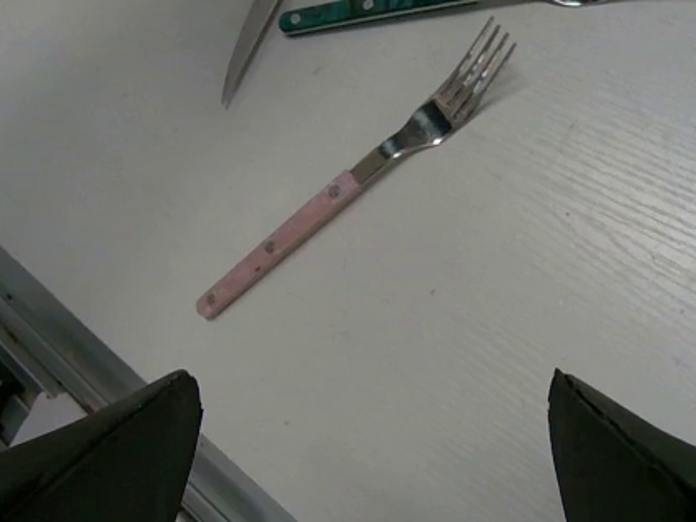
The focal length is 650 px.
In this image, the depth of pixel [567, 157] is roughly 29.5 centimeters.
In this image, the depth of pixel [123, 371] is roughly 40.2 centimeters.
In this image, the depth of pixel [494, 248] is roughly 30.3 centimeters.
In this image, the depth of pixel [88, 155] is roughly 44.5 centimeters.
